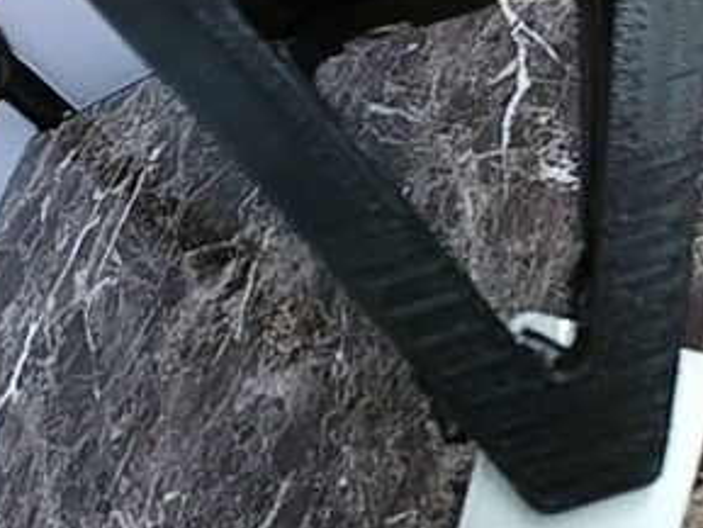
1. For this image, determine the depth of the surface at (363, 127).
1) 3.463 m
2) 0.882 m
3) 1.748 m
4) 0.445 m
4
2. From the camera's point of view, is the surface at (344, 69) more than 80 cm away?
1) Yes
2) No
2
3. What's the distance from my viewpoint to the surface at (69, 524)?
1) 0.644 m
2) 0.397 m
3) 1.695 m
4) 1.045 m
2
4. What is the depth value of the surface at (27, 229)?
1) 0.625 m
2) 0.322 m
1
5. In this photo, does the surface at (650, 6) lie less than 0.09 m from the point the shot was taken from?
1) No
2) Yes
2
